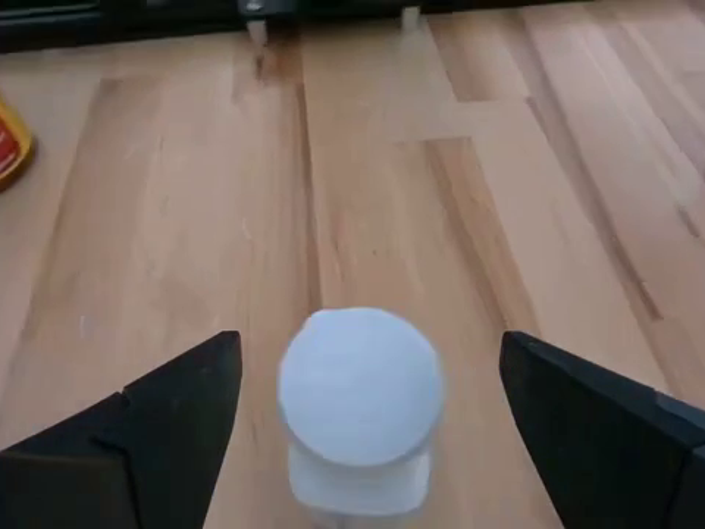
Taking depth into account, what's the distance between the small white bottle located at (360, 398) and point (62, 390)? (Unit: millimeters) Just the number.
153
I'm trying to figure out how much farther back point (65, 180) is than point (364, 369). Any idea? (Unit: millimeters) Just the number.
151
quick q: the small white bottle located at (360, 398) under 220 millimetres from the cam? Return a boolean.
true
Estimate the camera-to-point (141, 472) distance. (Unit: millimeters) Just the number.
60
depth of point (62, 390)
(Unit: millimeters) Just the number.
193
